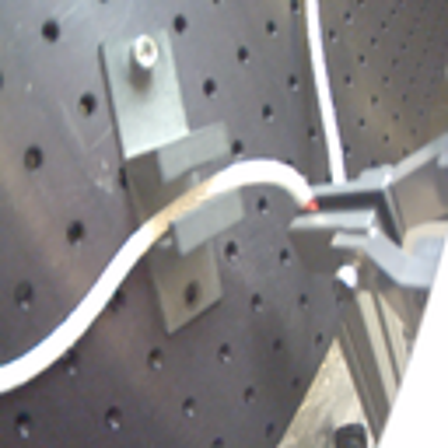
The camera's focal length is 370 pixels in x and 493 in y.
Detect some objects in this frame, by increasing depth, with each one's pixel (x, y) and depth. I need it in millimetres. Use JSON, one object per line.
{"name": "gray metal bracket", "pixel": [162, 152], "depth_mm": 112}
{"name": "silver screw", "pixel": [145, 50], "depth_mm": 132}

